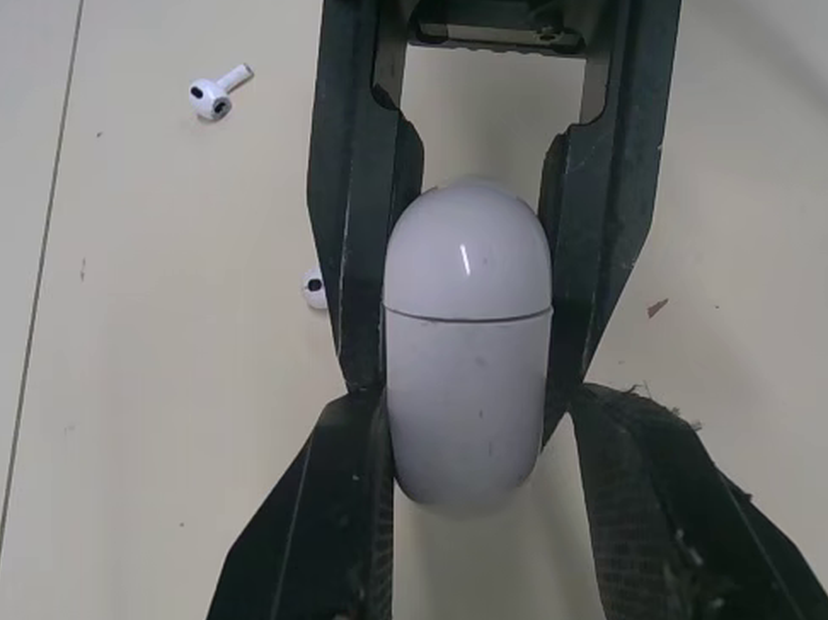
### How much jaw opening does the white earbud case seen at [467, 370] require, in inches?
The true width of the white earbud case seen at [467, 370] is 0.8 inches.

### how long is the thing, the white earbud case seen at [467, 370]
Measure in inches.
The span of the white earbud case seen at [467, 370] along its longest direction is 1.7 inches.

### Need depth of the white earbud case seen at [467, 370] from the camera. Measure in inches.
From where the picture was taken, the white earbud case seen at [467, 370] is about 3.2 inches away.

